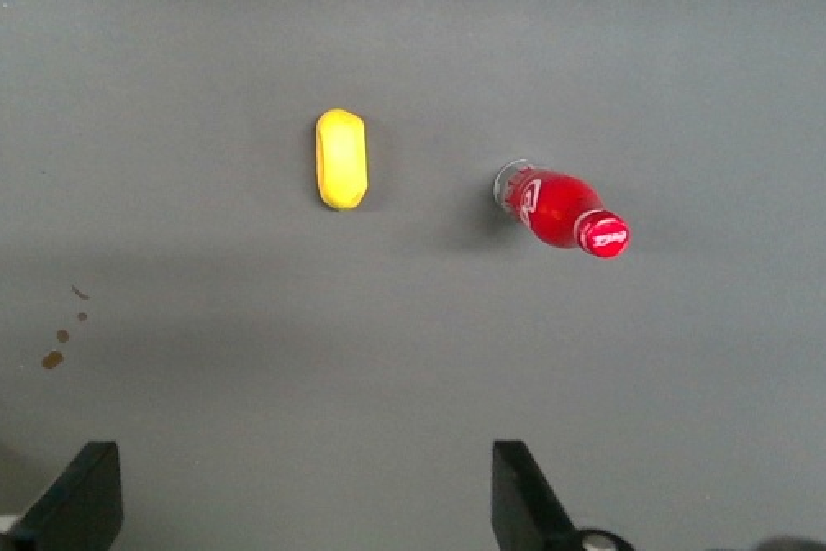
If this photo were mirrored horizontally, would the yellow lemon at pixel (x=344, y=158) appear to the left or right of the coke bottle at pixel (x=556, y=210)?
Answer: right
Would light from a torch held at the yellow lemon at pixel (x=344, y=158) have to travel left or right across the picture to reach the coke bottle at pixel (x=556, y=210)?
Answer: right
